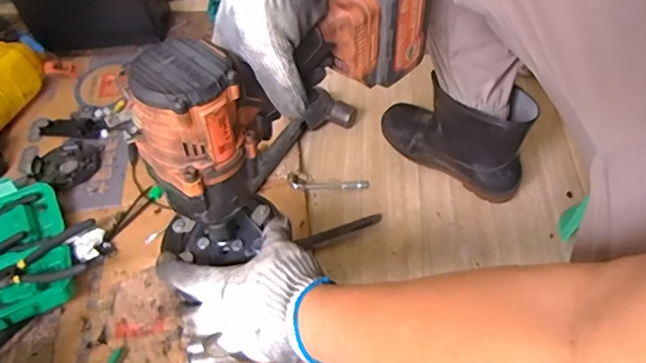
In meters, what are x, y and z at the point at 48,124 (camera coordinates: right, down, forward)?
(-0.447, -0.094, 0.900)

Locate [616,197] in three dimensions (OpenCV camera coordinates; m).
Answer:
(0.178, 0.010, 0.301)

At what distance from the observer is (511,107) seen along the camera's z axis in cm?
64.6

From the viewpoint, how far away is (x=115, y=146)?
859 mm

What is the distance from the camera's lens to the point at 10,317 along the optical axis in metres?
0.63

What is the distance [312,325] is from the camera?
350mm

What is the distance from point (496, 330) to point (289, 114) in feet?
0.79

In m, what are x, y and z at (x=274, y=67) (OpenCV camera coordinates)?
(-0.034, -0.083, 0.381)

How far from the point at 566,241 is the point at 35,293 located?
2.192 ft

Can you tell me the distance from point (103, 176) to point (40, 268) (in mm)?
163

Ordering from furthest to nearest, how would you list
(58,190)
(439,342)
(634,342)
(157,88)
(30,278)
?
(58,190) > (30,278) > (157,88) > (439,342) > (634,342)

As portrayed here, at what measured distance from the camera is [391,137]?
81.8 centimetres

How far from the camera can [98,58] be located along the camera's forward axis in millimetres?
1025

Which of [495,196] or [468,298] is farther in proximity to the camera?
[495,196]

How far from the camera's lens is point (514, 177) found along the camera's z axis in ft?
2.24

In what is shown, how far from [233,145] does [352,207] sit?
406 mm

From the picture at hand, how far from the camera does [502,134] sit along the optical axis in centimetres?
64.4

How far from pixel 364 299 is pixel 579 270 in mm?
133

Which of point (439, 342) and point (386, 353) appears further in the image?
point (386, 353)

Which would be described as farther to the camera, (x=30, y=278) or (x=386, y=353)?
(x=30, y=278)

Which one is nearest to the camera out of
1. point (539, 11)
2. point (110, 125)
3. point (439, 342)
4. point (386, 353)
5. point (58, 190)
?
point (439, 342)

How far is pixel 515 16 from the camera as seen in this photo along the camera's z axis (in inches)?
15.13

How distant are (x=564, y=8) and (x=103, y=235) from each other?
2.060ft
